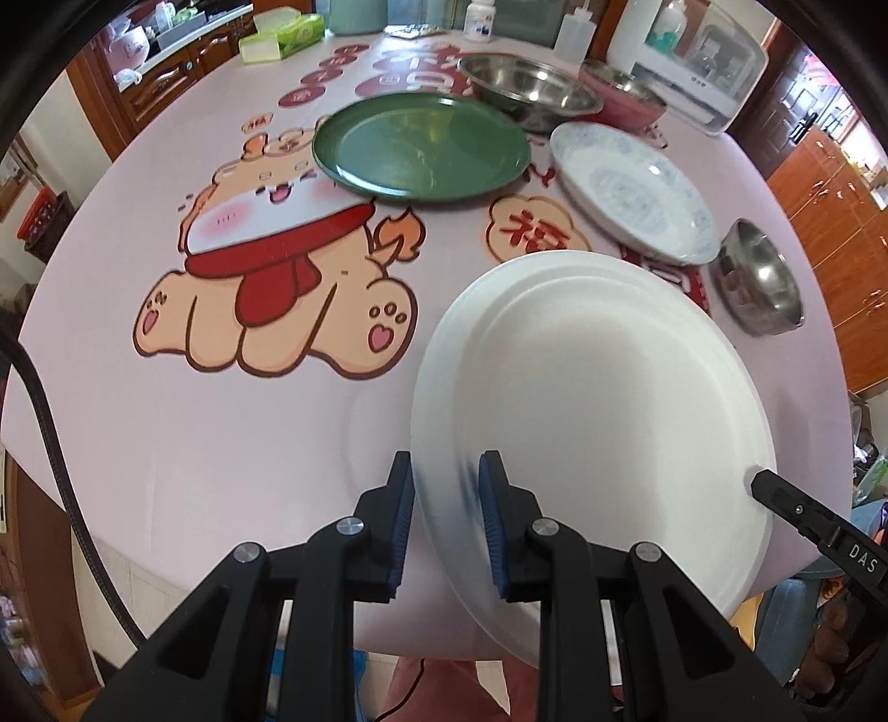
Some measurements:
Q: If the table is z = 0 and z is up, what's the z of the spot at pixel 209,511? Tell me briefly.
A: It's 0.0 cm up.
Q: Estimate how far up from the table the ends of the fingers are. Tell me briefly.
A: The drop is 3.9 cm.
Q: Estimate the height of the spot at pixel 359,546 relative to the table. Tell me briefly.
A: Its height is 9.0 cm.
